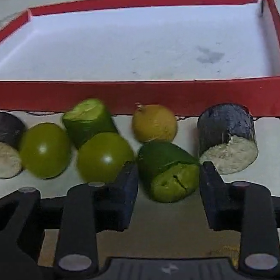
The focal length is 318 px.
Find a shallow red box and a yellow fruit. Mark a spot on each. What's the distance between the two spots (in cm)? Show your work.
Shallow red box: at (121, 93), depth: about 22.1 cm
Yellow fruit: at (155, 123), depth: about 19.7 cm
Gap across the image: about 3.1 cm
Depth gap = 22.1 - 19.7 = 2.4 cm
Distance = sqrt(gap across the image^2 + depth gap^2) = sqrt(3.1^2 + 2.4^2) = 3.9 cm
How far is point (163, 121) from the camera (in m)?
0.198
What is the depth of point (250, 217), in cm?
7.4
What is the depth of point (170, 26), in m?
0.360
